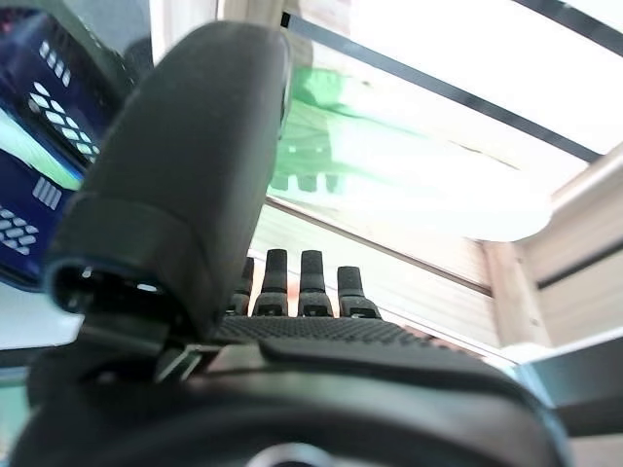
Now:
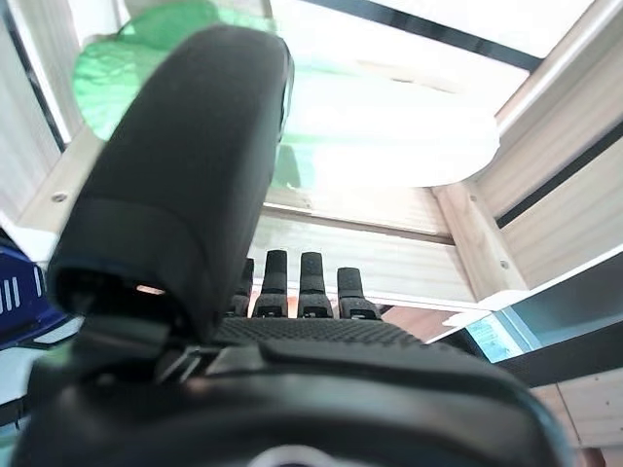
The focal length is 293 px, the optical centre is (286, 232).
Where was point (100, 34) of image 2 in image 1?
hidden
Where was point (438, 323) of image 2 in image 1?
hidden
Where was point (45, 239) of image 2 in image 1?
hidden
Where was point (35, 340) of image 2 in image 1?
hidden
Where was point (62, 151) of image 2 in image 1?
hidden
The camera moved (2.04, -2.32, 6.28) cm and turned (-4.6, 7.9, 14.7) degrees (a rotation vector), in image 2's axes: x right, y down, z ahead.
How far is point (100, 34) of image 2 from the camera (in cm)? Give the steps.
Same point in image 1: hidden, so can't triangulate
Depth ≈ 19.1 cm
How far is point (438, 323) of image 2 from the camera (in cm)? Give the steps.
Same point in image 1: hidden, so can't triangulate
Depth ≈ 32.3 cm
